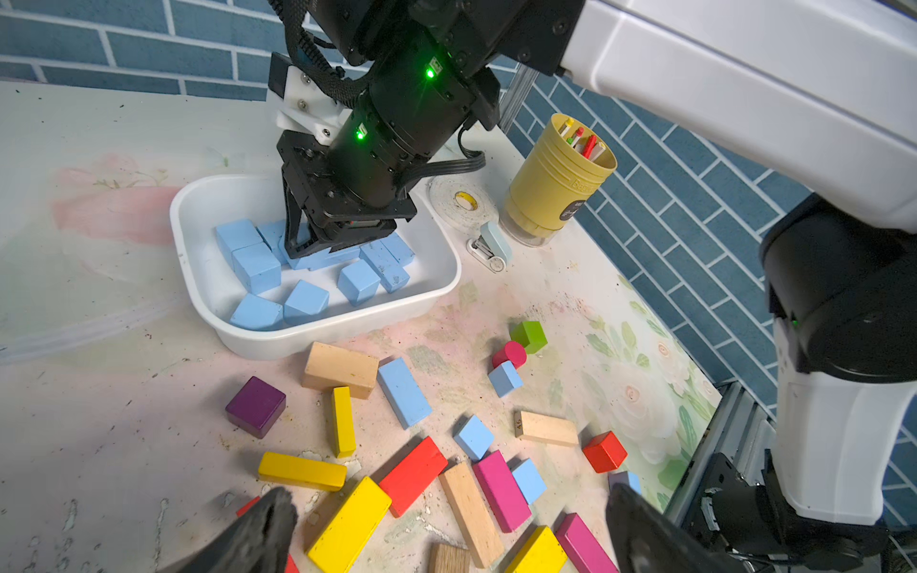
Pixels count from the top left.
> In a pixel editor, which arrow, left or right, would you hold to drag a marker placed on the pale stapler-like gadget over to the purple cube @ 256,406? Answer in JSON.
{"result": "left"}
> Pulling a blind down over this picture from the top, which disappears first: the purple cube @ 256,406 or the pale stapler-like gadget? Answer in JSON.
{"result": "the pale stapler-like gadget"}
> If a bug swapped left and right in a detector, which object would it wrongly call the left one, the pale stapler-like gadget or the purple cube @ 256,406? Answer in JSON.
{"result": "the pale stapler-like gadget"}
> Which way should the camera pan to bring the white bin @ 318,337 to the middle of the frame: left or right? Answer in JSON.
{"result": "left"}
